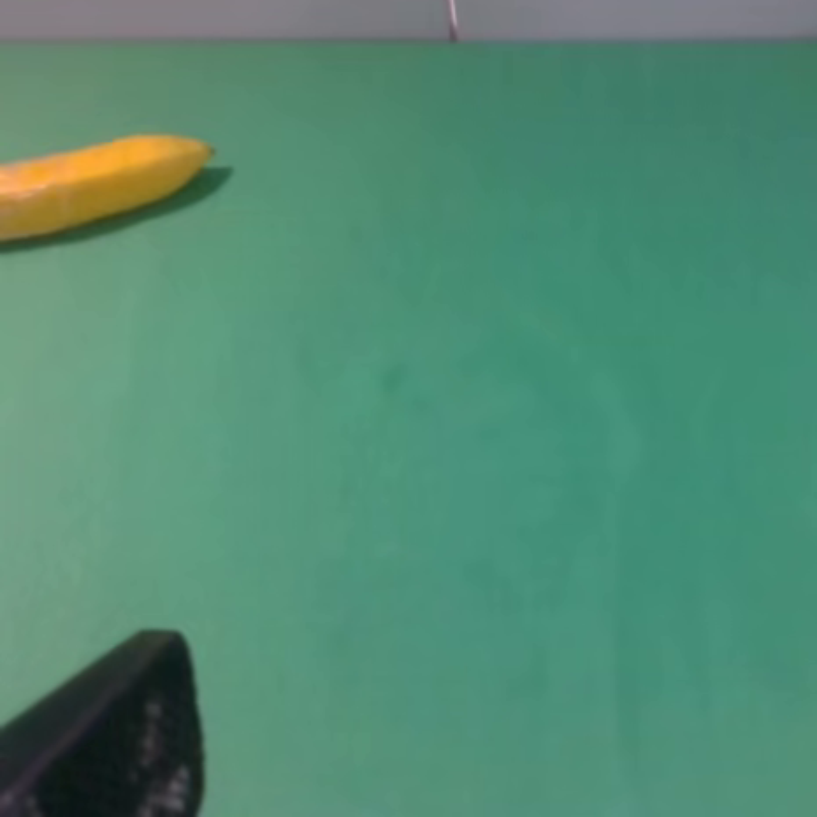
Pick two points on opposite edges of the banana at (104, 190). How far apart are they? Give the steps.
Real size ≈ 3.4 cm
Edges: (95, 146), (110, 215)
Apparent size = √((110 - 95)² + (215 - 146)²) = 71 px
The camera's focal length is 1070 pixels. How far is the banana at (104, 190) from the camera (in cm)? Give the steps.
Distance = focal length · real size / apparent size = 1070 · 3.4 / 71 = 51.2 cm
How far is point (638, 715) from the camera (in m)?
0.380
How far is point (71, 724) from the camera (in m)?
0.094
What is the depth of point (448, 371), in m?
0.489
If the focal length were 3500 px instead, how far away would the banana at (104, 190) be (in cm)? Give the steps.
Distance = focal length · real size / apparent size = 3500 · 3.4 / 71 = 167.6 cm
